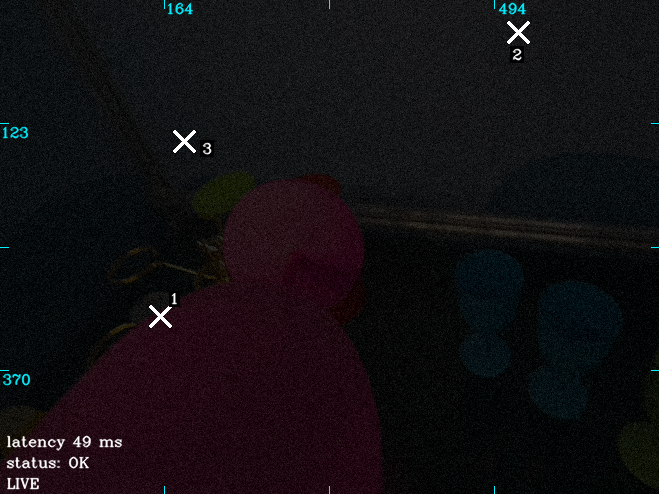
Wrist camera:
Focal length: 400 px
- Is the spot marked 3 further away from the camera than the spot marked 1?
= yes
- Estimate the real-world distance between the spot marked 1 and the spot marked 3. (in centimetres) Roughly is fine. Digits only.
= 89
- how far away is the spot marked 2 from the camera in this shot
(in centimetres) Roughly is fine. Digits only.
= 51
